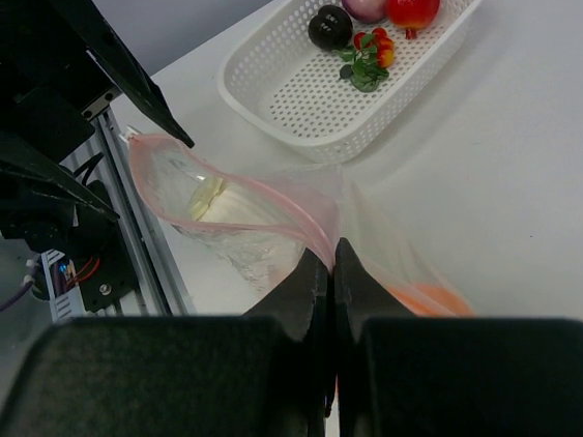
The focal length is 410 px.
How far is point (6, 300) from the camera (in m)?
0.538
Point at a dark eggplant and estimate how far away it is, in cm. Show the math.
Pixel: (329, 27)
Opposite edges: (319, 47), (344, 10)
Apparent size = √((344 - 319)² + (47 - 10)²) = 45 px
Actual size ≈ 6.3 cm
Distance = focal length × actual size / apparent size = 410 × 6.3 / 45 = 57.4 cm
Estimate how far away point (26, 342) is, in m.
0.508
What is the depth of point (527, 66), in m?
0.534
